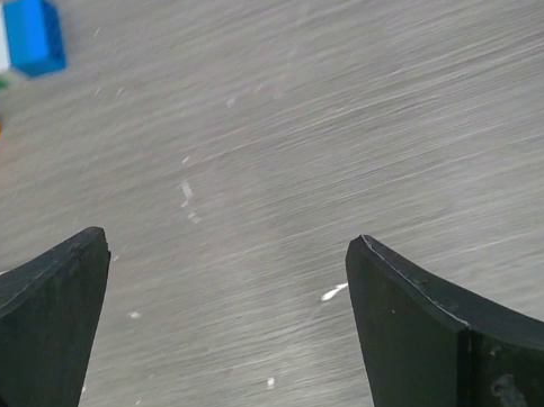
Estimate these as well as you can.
Judging by eye, the point at 153,338 is 40.1 centimeters from the camera.
The actual distance between the point at 153,338 and the point at 172,292 is close to 4.1 centimeters.
The camera is separated from the point at 172,292 by 40.3 centimeters.
The distance between the camera and the point at 336,83 comes out to 40.8 centimeters.
Relative to the camera, the point at 127,127 sits at a depth of 42.5 centimeters.
The distance separating the point at 127,127 and the point at 194,202 is roughly 9.3 centimeters.
Ranking the point at 534,290 and the point at 53,118 by depth, the farther comes out as the point at 53,118.
